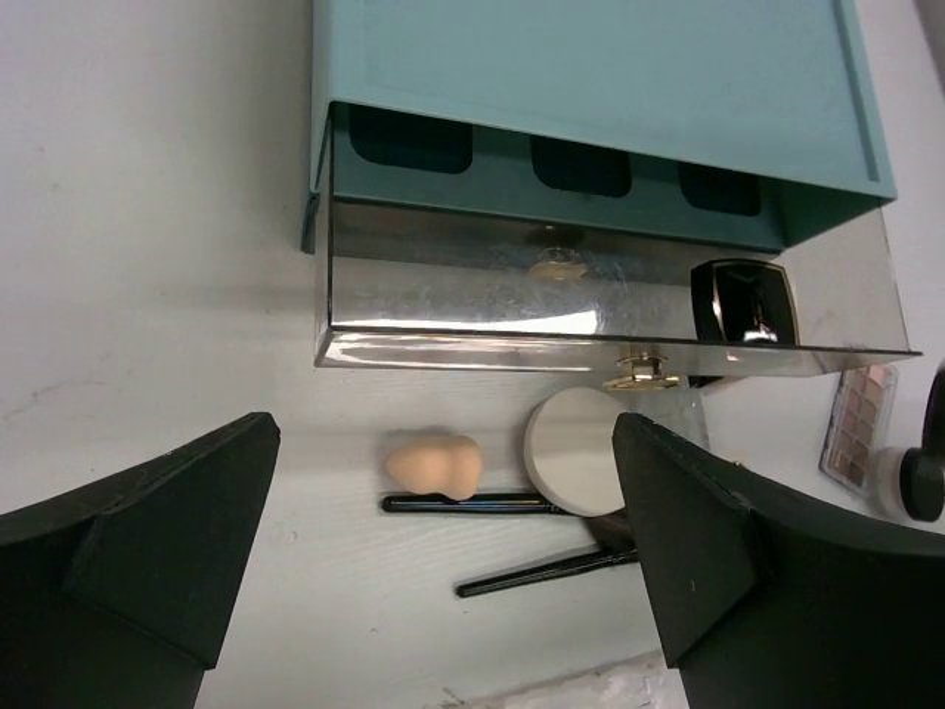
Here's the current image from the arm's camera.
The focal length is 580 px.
Wedging a spacer between the palette and the round cream puff, should it be placed just left or right of the round cream puff in the image?
right
Looking from the camera, should the label 'the palette is on the right of the round cream puff' be rejected?
no
Claim one: the gold knob sits left of the peach sponge. Claim two: the gold knob sits right of the peach sponge. Which claim is false, the second claim or the first claim?
the first claim
Would the centre of the photo get closer to the gold knob if the gold knob were nudged slightly rightward?
no
